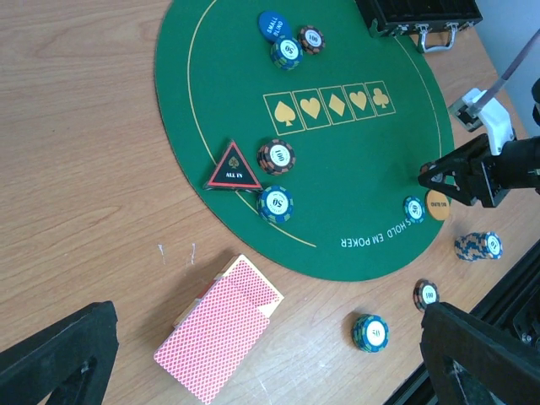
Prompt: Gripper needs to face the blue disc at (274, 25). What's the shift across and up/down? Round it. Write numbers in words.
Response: One centimetre right, ten centimetres up

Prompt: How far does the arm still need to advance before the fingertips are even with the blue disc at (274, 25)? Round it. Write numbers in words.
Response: Forty-three centimetres

